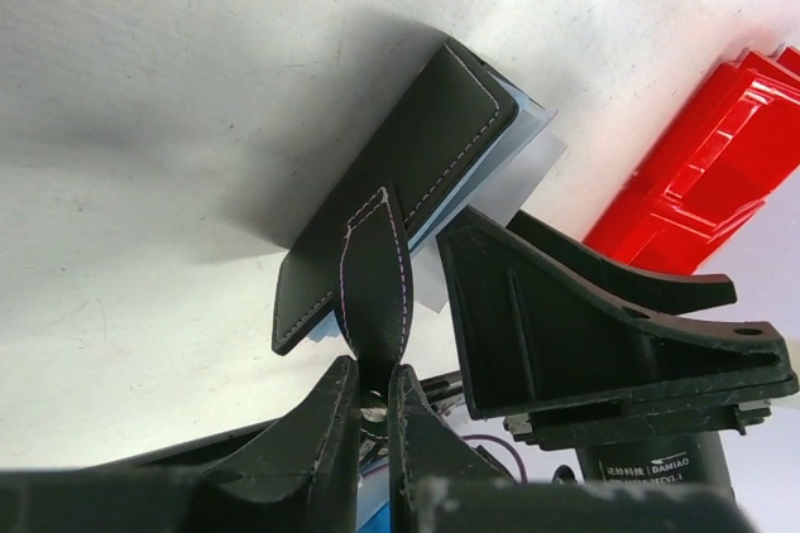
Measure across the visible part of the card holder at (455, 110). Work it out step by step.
Actual size ~ 11.6 cm
Opposite edges: (278, 353), (491, 69)
Apparent size = sqrt((491 - 278)**2 + (353 - 69)**2) = 355 px
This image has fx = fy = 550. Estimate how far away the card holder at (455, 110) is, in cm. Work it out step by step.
Distance from the camera = focal length * actual size / apparent size = 550 * 11.6 / 355 = 18.0 cm
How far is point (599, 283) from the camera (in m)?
0.253
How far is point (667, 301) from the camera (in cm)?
24.6
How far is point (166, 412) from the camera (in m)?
0.264
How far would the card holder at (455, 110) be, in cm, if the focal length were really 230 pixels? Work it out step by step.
Distance from the camera = focal length * actual size / apparent size = 230 * 11.6 / 355 = 7.5 cm
